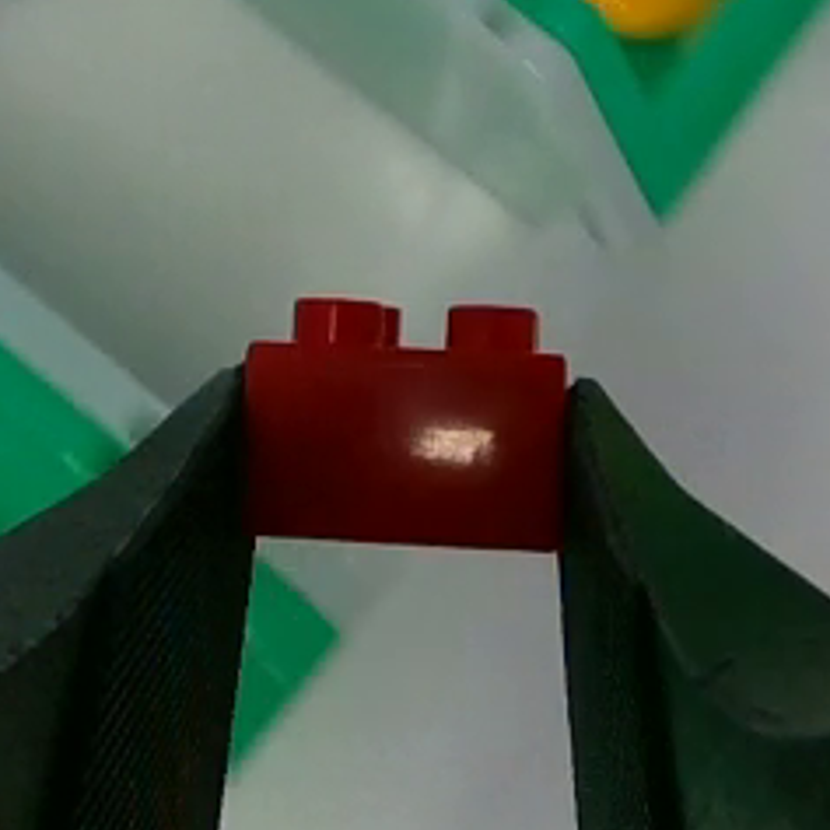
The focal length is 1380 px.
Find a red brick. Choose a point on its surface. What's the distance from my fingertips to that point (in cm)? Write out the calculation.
Where the fingertips would meet: at (406, 399), depth ≈ 14.9 cm
Red brick: at (404, 432), depth ≈ 13.7 cm
Forward = object depth - fingertip depth = 13.7 - 14.9 = -1.2 cm
Right of the fingertips ≈ 0.0 cm
Down from the fingertips ≈ 0.2 cm
Distance = √(forward² + right² + down²) = √((-1.2)² + 0.0² + 0.2²) = 1.2 cm
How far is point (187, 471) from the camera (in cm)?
11.1
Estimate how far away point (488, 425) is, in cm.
13.7
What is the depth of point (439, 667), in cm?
33.2
